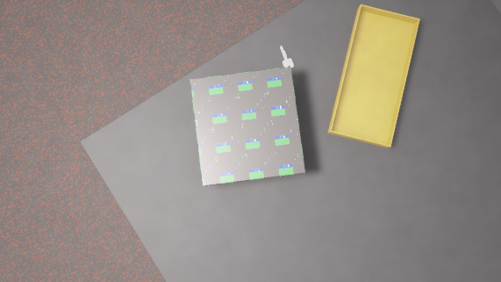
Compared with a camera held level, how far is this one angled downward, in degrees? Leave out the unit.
84
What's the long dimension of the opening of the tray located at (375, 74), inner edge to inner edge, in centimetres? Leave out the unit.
27.3
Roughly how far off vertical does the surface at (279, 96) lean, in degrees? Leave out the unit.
90
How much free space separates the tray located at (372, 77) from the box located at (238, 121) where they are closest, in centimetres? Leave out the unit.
6.9
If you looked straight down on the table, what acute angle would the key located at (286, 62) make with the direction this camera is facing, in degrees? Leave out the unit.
19
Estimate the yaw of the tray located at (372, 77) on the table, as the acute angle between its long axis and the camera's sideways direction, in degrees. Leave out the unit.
76
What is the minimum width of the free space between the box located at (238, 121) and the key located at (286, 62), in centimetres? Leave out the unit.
1.6
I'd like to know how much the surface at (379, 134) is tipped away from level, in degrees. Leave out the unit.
0
